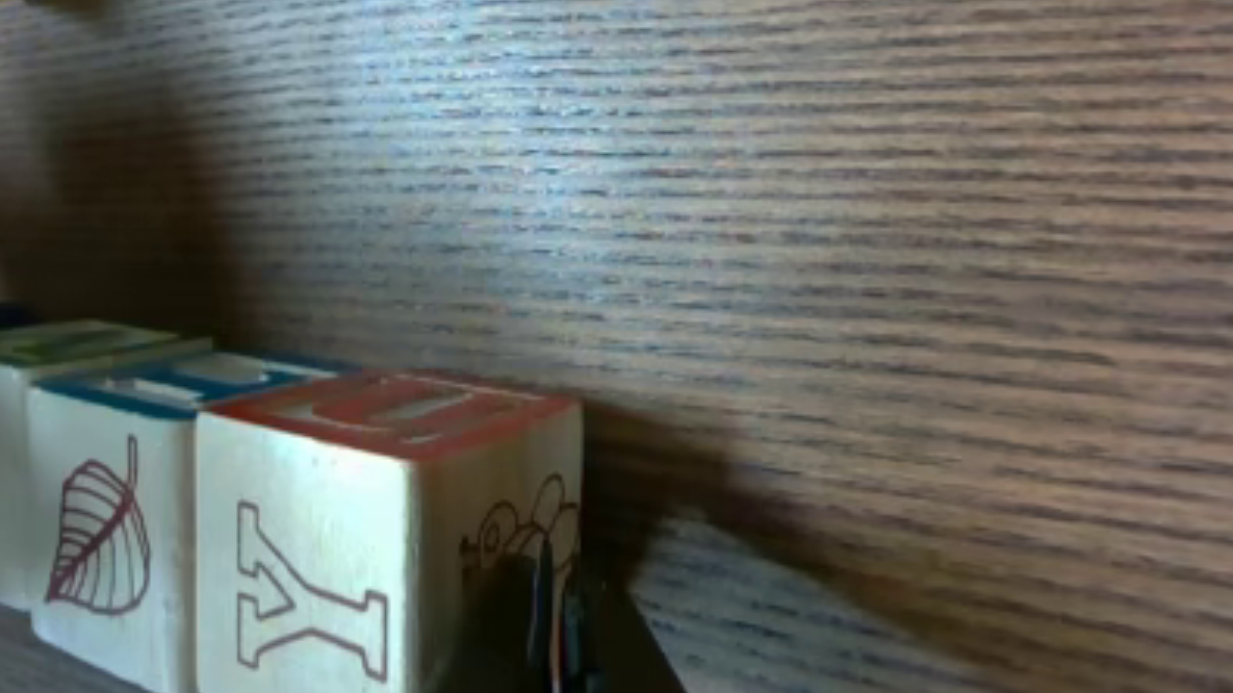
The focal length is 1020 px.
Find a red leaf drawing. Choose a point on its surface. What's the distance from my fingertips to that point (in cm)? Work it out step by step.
Where the fingertips would meet: pixel (549, 600), depth ≈ 9.5 cm
Red leaf drawing: pixel (101, 575), depth ≈ 10.7 cm
Ahead = object depth - fingertip depth = 10.7 - 9.5 = 1.2 cm
Right of the fingertips ≈ -4.8 cm
Down from the fingertips ≈ 0.2 cm
Distance = sqrt(ahead^2 + right^2 + down^2) = sqrt(1.2^2 + (-4.8)^2 + 0.2^2) = 5.0 cm
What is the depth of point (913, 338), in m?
0.10
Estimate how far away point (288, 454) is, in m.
0.09
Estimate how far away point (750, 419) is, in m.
0.10
